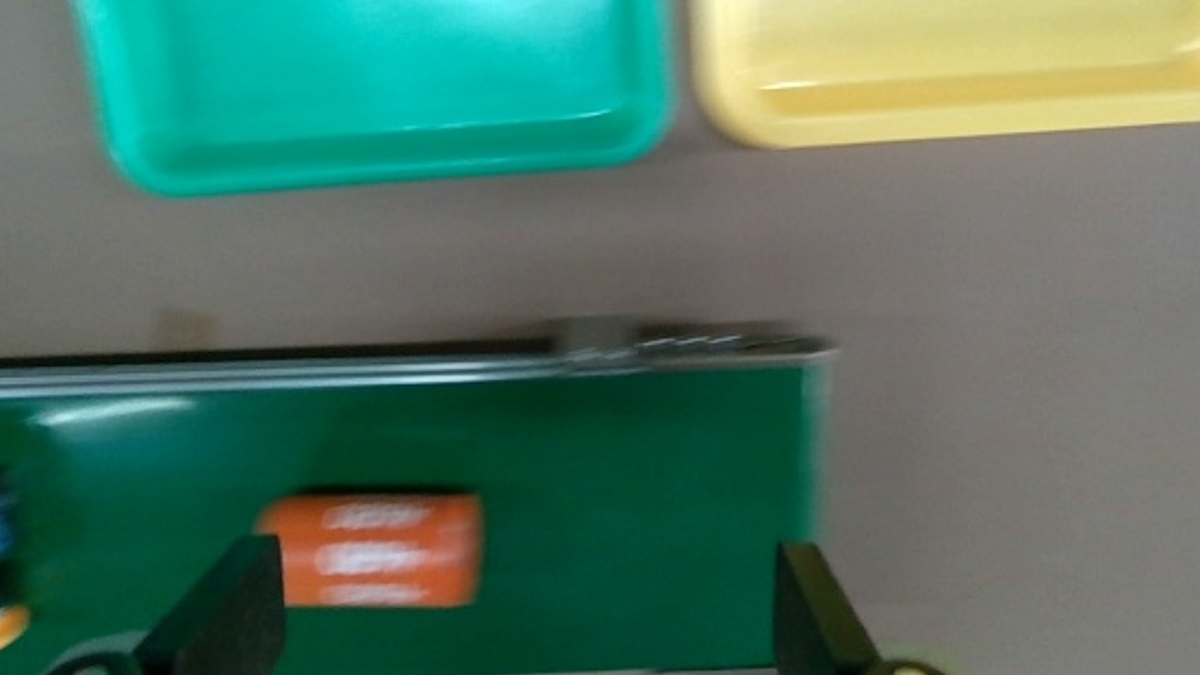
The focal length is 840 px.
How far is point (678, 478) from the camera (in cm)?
36.7
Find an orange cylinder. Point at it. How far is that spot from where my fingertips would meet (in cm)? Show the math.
Where the fingertips would meet: at (535, 563), depth: about 16.4 cm
Orange cylinder: at (356, 548), depth: about 34.1 cm
Ahead = object depth - fingertip depth = 34.1 - 16.4 = 17.7 cm
Right of the fingertips: about -8.5 cm
Down from the fingertips: about 5.9 cm
Distance = sqrt(ahead^2 + right^2 + down^2) = sqrt(17.7^2 + (-8.5)^2 + 5.9^2) = 20.5 cm
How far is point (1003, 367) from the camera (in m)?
0.424
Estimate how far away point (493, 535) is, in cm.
37.2
